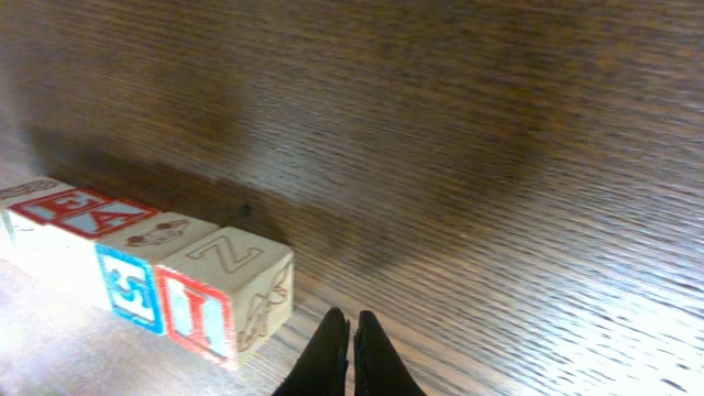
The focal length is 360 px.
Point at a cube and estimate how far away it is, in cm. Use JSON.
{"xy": [133, 249], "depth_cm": 11.5}
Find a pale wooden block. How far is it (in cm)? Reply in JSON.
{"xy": [226, 278], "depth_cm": 10.2}
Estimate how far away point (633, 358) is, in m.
0.083
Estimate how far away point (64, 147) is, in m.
0.167
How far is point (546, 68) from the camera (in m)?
0.073
